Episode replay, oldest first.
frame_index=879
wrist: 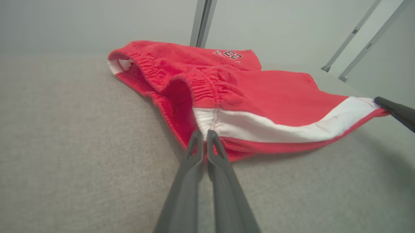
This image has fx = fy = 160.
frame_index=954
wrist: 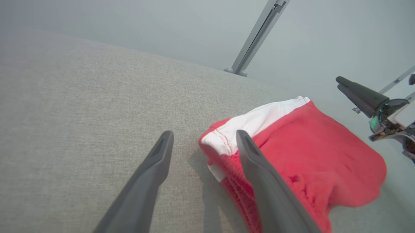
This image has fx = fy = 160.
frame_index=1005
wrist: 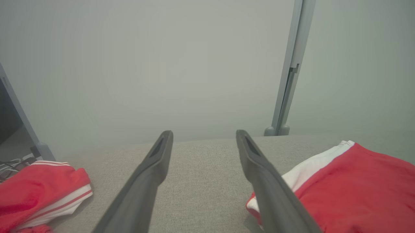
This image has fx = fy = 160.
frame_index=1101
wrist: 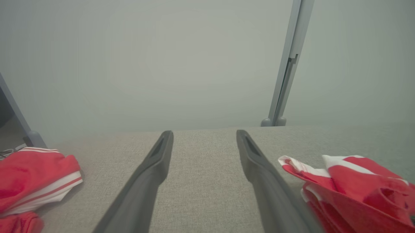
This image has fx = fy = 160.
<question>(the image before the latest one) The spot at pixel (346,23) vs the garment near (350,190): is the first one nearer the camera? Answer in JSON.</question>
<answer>{"result": false}</answer>
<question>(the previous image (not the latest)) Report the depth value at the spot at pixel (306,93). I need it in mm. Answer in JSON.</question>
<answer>{"result_mm": 656}</answer>
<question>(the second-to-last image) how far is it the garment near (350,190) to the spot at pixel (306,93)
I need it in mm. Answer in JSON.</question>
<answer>{"result_mm": 542}</answer>
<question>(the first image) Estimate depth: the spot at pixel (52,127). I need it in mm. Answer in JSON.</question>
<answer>{"result_mm": 130}</answer>
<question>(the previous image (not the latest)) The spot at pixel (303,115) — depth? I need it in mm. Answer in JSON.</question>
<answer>{"result_mm": 703}</answer>
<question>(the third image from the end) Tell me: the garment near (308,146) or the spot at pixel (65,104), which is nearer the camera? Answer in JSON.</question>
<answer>{"result": "spot at pixel (65,104)"}</answer>
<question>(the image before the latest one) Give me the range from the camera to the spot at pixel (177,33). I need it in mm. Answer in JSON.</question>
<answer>{"result_mm": 511}</answer>
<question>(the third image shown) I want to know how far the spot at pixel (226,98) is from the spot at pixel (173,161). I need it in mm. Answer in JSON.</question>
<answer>{"result_mm": 382}</answer>
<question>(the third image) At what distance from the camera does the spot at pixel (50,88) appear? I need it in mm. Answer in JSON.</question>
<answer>{"result_mm": 533}</answer>
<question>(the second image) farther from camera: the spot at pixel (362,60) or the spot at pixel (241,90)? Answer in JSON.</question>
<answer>{"result": "spot at pixel (362,60)"}</answer>
